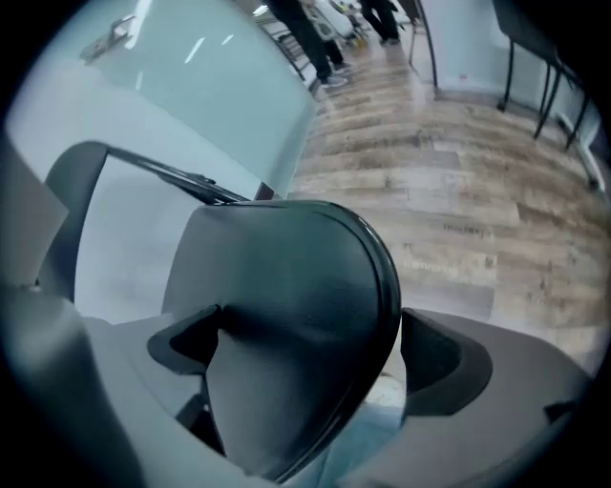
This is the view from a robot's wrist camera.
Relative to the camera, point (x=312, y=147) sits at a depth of 77 cm.
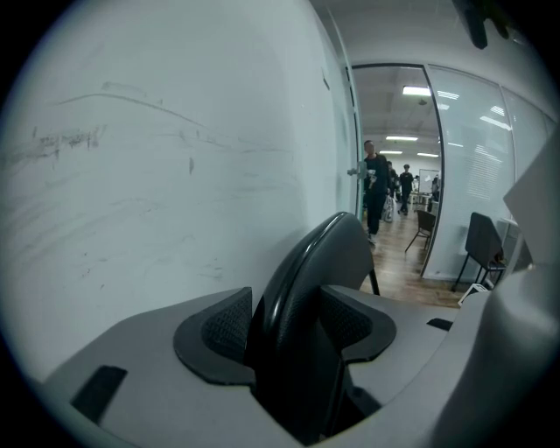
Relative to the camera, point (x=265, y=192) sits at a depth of 20 cm.
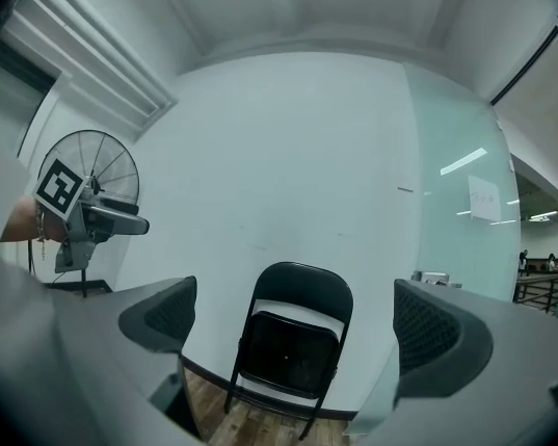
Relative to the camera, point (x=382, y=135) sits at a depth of 68 cm.
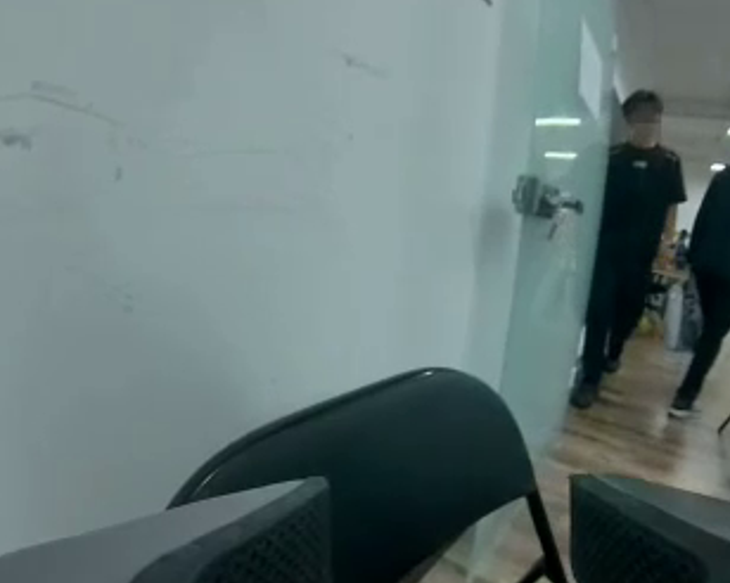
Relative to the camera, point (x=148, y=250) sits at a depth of 33 cm.
